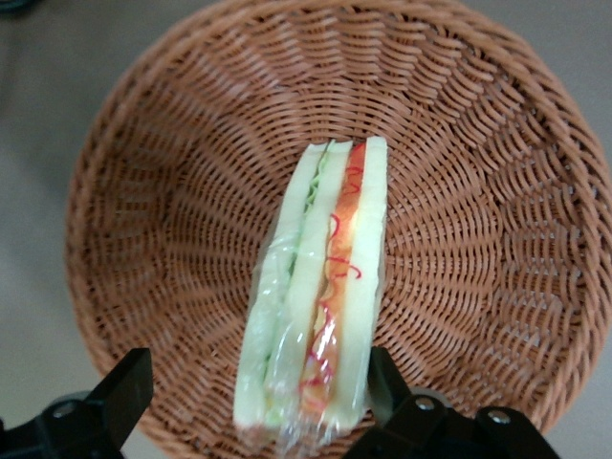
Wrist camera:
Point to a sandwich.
319,287
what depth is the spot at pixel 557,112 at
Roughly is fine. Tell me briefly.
The z-distance from the camera to the spot at pixel 557,112 is 7 inches.
